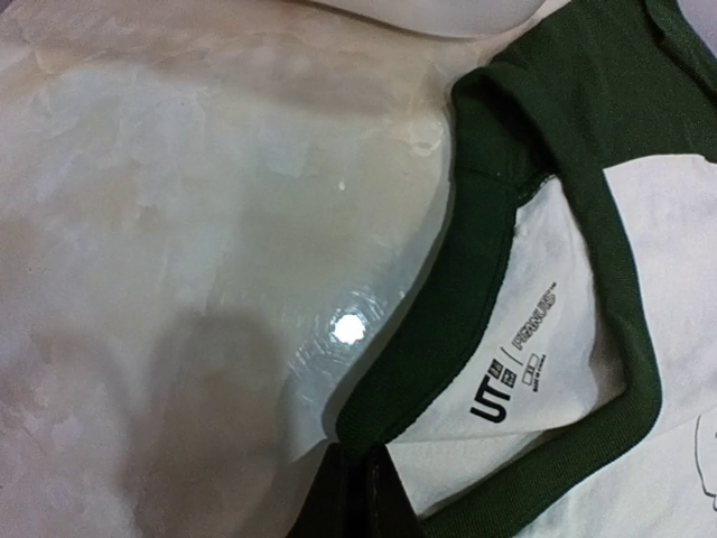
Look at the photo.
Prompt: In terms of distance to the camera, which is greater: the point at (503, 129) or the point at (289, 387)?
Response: The point at (503, 129)

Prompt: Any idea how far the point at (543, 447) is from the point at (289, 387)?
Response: Roughly 3.2 in

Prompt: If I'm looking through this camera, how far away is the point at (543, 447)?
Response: Roughly 3.9 in

